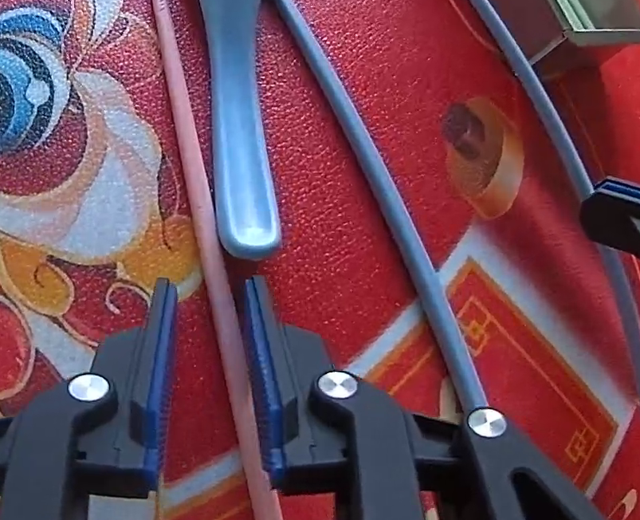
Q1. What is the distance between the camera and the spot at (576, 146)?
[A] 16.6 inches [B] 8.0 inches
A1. [B]

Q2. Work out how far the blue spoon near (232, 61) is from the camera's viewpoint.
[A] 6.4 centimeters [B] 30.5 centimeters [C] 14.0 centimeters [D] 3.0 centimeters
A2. [C]

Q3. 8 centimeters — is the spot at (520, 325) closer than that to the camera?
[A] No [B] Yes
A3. [A]

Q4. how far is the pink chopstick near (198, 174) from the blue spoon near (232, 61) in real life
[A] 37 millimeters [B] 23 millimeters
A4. [A]

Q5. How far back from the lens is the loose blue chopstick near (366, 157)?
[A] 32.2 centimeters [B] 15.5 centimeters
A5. [B]

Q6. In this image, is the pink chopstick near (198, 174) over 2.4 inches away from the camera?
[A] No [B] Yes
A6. [B]

